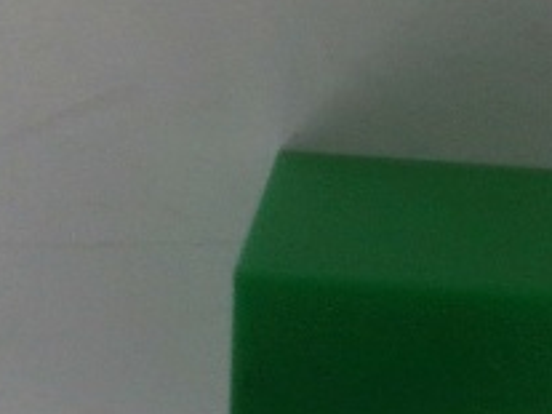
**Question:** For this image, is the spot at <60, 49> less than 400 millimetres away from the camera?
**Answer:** yes

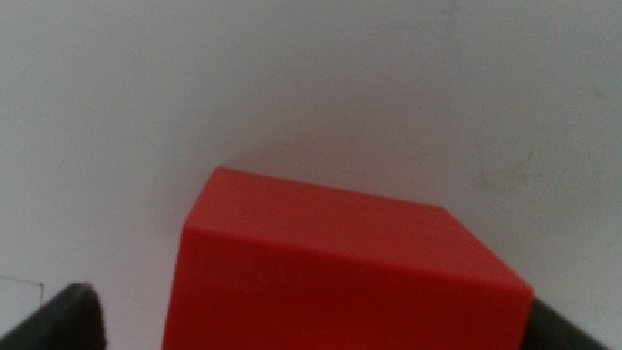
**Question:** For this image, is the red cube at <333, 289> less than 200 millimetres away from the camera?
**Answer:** yes

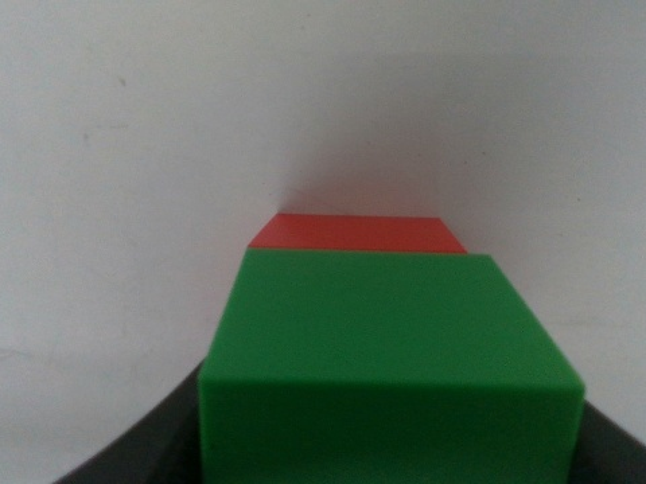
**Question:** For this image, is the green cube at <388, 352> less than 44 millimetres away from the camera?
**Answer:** no

